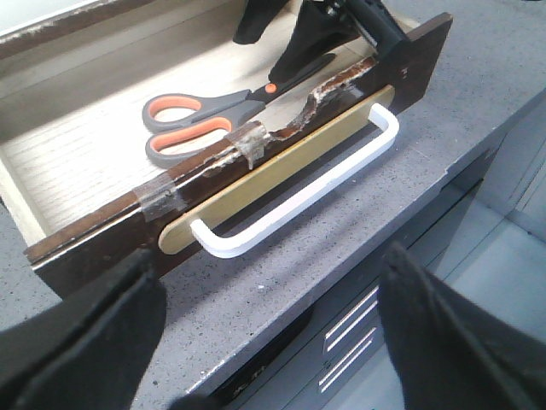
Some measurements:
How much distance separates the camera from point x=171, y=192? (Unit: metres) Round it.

0.20

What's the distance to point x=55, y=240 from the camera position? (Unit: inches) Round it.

7

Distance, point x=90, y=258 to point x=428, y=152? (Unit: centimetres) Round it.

39

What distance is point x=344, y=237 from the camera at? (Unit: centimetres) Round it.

41

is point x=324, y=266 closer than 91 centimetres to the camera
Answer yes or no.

yes

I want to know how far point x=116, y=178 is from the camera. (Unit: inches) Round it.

13

